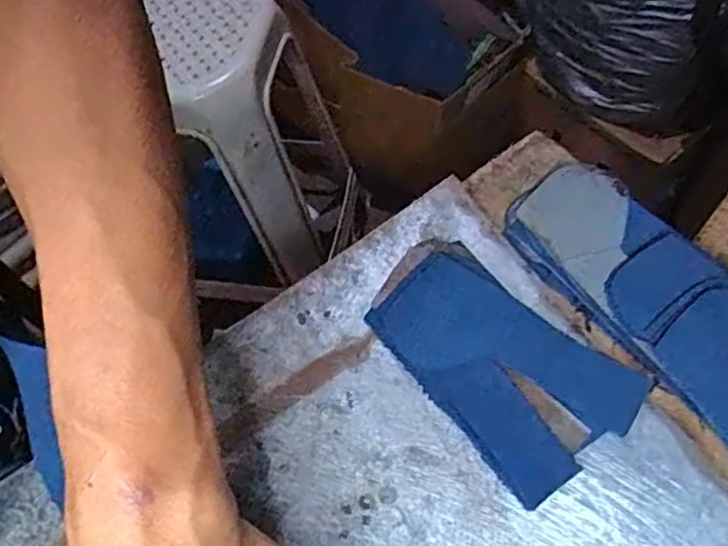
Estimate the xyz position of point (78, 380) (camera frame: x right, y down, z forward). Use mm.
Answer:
(-100, 38, 235)

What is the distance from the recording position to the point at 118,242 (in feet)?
0.78

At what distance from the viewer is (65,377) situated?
23.6cm

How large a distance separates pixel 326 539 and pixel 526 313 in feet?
0.53

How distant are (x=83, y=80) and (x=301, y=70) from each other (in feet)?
3.21

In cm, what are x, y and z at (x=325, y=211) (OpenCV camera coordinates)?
(-8.7, -13.9, 151.9)

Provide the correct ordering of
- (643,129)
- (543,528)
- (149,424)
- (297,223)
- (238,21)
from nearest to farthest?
(149,424) < (543,528) < (238,21) < (297,223) < (643,129)

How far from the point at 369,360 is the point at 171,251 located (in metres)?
0.16

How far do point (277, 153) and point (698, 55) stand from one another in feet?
2.20

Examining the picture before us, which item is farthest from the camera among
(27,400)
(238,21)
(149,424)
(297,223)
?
(297,223)

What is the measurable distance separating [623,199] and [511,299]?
0.09 metres

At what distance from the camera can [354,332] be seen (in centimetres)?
39.3

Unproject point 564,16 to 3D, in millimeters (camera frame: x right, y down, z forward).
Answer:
(340, -436, 1140)

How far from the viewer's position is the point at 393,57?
59.72 inches

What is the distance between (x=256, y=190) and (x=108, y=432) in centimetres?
82.7

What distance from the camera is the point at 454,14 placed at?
1478mm

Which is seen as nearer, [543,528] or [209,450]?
[209,450]

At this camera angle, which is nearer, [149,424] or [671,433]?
[149,424]

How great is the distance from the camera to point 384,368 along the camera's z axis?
381 millimetres

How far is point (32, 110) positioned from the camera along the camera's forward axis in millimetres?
239

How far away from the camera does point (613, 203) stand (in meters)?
0.39

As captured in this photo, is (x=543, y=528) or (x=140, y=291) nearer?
(x=140, y=291)

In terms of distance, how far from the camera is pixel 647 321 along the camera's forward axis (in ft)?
1.22
